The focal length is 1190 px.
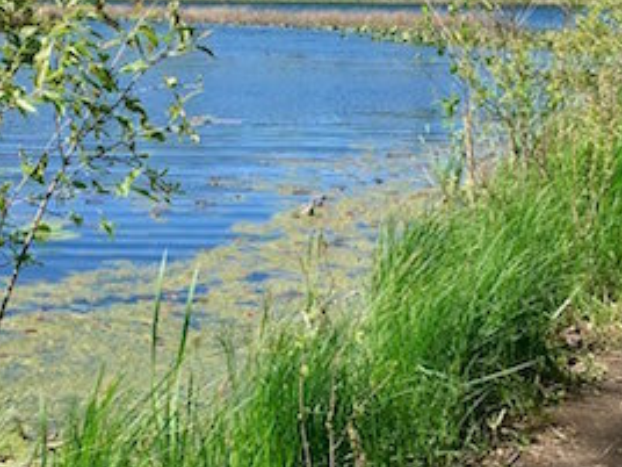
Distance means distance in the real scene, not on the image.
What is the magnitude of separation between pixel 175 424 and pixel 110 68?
1.48m

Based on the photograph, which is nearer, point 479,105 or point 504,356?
point 504,356

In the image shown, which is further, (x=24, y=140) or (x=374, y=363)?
(x=24, y=140)

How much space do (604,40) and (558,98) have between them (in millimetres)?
1186

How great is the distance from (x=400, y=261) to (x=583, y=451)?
1382mm

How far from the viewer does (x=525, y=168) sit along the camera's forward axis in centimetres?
717

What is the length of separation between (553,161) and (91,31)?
4.70 metres

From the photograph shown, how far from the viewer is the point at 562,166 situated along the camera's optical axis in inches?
272

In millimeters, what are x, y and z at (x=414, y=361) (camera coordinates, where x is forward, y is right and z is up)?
(4326, 379, -468)

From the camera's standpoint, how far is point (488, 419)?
180 inches

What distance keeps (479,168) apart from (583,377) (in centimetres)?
257

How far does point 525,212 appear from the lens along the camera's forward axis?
19.8ft

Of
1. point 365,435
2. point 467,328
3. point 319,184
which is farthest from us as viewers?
point 319,184

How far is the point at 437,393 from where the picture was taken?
428 cm

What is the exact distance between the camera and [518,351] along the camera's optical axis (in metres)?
5.11

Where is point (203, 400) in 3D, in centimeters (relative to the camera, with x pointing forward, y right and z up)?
(423, -38, -60)

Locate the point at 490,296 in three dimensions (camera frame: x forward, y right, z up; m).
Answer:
(5.00, 0.76, -0.27)

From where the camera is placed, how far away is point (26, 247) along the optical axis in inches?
106

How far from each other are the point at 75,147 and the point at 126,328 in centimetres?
474

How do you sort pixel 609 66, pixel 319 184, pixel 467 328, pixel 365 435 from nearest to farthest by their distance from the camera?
1. pixel 365 435
2. pixel 467 328
3. pixel 609 66
4. pixel 319 184

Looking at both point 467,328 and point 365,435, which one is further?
point 467,328

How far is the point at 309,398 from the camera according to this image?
3809mm

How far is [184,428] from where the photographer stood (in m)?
3.62
